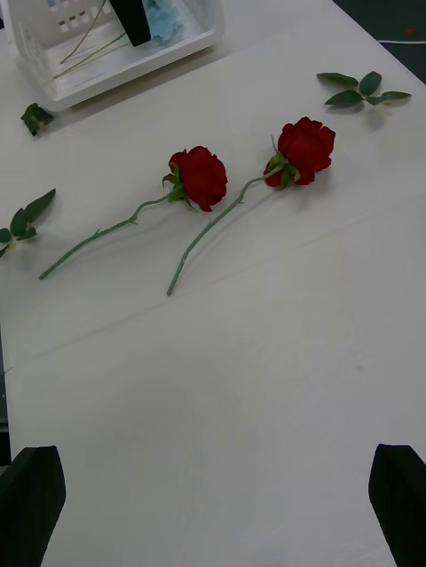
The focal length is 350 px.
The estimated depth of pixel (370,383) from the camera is 0.374 meters.
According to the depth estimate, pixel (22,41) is 0.626 meters from the camera.
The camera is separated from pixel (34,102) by 0.708 meters.
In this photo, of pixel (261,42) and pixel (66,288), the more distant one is pixel (261,42).
